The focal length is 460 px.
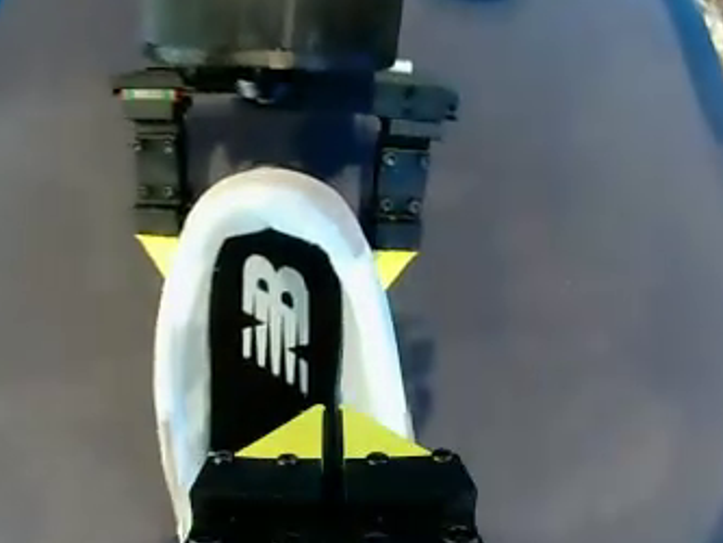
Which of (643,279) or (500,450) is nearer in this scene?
(500,450)

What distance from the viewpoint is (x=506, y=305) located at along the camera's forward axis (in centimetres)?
25.4

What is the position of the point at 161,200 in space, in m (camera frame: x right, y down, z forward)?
(-0.084, -0.029, 0.178)

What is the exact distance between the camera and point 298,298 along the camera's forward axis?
200mm

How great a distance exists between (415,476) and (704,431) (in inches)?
12.93

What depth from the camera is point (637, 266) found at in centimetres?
27.0

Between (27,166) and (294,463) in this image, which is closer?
(294,463)

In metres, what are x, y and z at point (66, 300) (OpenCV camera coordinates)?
(-0.164, 0.020, 0.219)

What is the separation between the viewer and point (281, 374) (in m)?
0.196

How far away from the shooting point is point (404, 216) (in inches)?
7.45

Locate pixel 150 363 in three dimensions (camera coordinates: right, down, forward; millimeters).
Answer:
(-111, 51, 224)

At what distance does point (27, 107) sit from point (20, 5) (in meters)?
0.099

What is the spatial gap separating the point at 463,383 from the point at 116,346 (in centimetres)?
19.1

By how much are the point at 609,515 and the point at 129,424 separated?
31.1cm

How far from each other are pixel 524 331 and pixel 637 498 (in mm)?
167

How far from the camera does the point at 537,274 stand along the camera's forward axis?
0.258 m

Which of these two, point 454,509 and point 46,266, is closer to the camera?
point 454,509

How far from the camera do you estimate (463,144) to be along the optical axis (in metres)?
0.259

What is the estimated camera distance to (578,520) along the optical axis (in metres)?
0.249

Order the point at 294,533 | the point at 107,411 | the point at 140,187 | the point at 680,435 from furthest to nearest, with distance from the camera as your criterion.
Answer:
the point at 680,435
the point at 107,411
the point at 140,187
the point at 294,533

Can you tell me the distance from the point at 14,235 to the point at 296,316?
18.3 centimetres

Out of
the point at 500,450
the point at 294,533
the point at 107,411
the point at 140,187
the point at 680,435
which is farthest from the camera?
the point at 680,435

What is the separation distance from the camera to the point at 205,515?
7.4 centimetres
